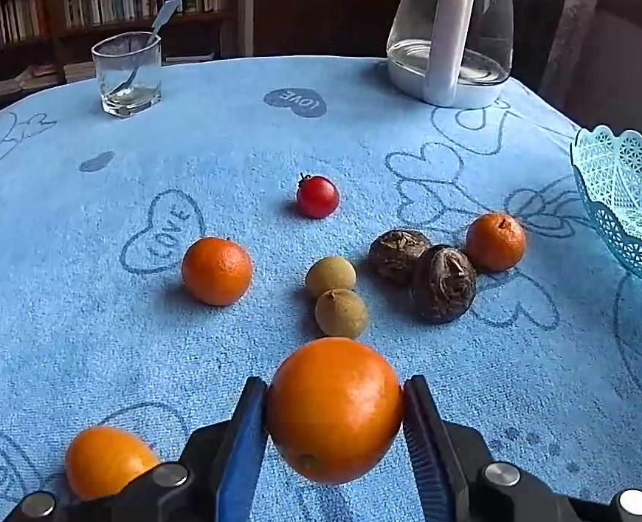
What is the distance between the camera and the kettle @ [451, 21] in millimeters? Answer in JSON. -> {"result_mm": 373}
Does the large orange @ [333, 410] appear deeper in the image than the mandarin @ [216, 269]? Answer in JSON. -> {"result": false}
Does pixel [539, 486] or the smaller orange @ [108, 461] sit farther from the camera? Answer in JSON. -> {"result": "smaller orange @ [108, 461]"}
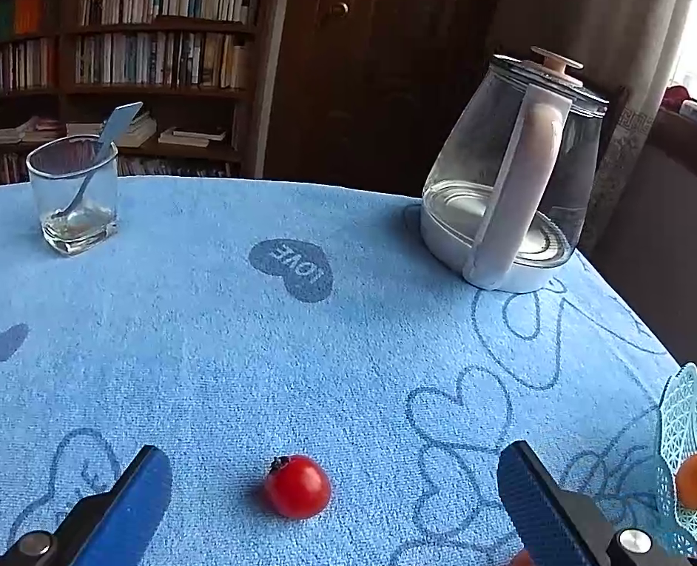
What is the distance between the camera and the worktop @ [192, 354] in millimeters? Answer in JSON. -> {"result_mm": 251}
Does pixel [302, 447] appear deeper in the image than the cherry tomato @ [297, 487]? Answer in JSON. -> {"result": true}
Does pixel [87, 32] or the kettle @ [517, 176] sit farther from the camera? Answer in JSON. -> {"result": "pixel [87, 32]"}
